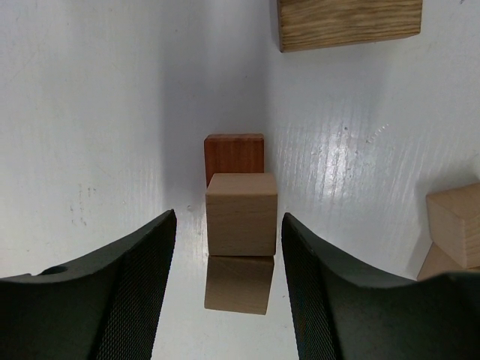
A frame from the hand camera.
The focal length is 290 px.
Measured from the camera, the plain tan cube at (241,199) is 0.12 m away.
Only counting the approach direction, the dark brown block at (230,153) is forward of the fingertip plane by 0.02 m.
Seen from the wrist camera, the light tan wooden cube at (454,209) is offset from the fingertips by 0.11 m right.
